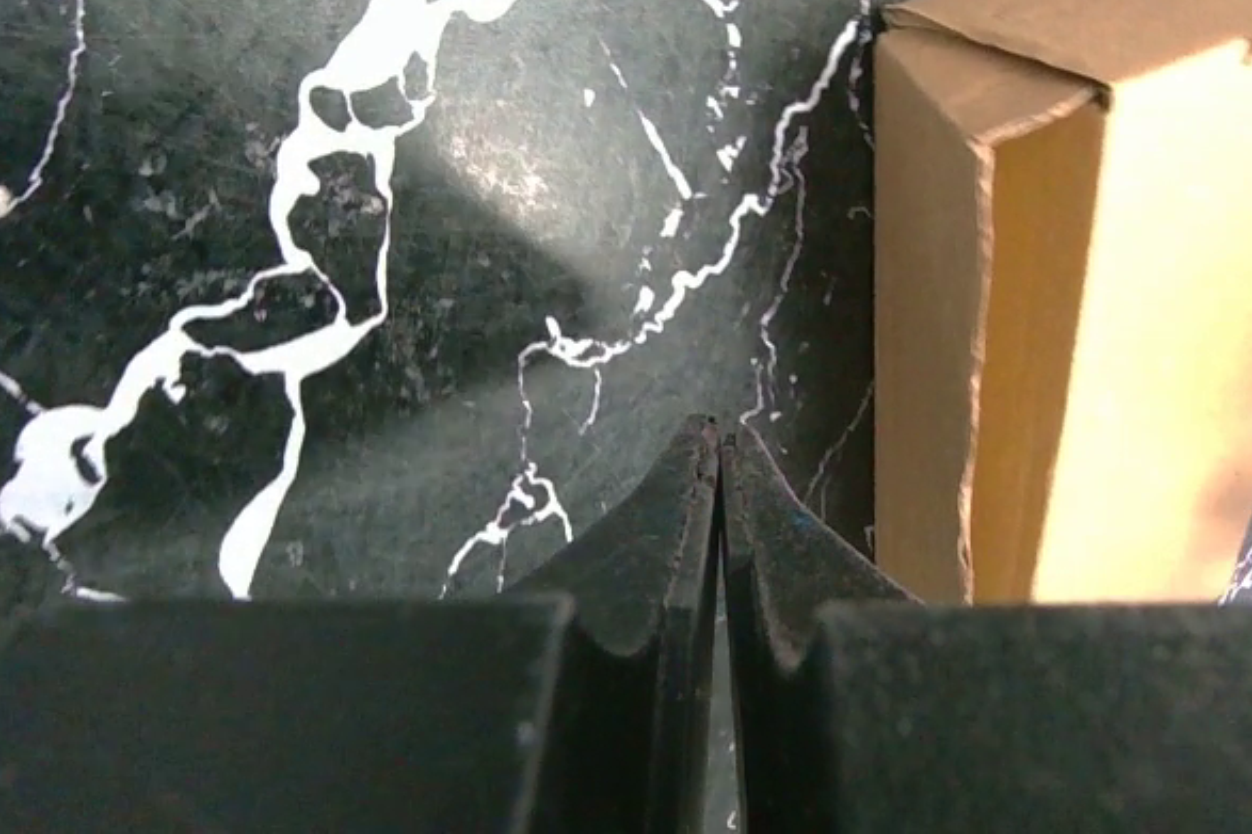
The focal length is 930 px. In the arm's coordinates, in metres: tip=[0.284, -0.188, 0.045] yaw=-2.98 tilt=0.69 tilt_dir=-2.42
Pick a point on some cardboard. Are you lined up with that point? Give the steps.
Cardboard: at (1142, 88)
Spot straight below the gripper: (631, 364)
Offset right in the picture ≈ 0.057 m
Offset up in the picture ≈ 0.055 m
Picture right, in the arm's axes = (cos(yaw), sin(yaw)) = (cos(-2.98), sin(-2.98)) = (-0.987, -0.161)
Picture up, in the arm's axes = (-sin(yaw), cos(yaw)) = (0.161, -0.987)
Move = offset right × picture right + offset up × picture up = 0.057 × (-0.987, -0.161) + 0.055 × (0.161, -0.987) = (-0.047, -0.063) m
Goal = tip + move = (0.284, -0.188) + (-0.047, -0.063) = (0.237, -0.251) m
Distance to move = √((-0.047)² + (-0.063)²) = 0.079 m
Lined up (within 0.02 m)? 0.079 ≥ 0.02, so no
